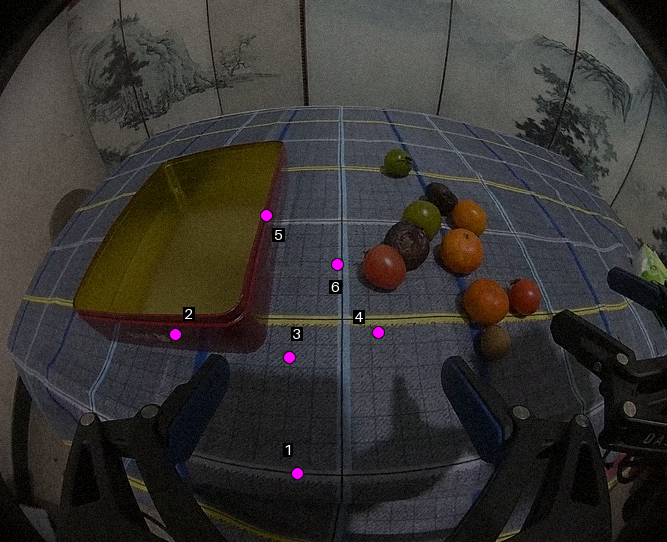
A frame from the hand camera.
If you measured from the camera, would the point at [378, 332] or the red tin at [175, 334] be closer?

The red tin at [175, 334]

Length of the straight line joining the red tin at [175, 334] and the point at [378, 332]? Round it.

About 0.14 m

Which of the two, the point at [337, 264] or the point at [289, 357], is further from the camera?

The point at [337, 264]

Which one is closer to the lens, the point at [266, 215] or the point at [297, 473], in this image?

The point at [297, 473]

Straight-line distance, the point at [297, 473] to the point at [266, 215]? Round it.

About 0.18 m

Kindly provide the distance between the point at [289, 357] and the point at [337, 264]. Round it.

About 0.09 m

